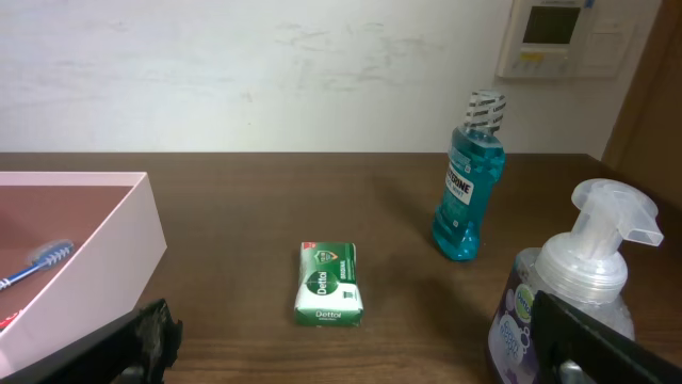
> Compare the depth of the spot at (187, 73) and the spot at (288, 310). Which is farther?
The spot at (187, 73).
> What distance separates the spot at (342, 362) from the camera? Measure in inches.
10.6 in.
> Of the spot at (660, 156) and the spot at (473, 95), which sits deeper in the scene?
The spot at (660, 156).
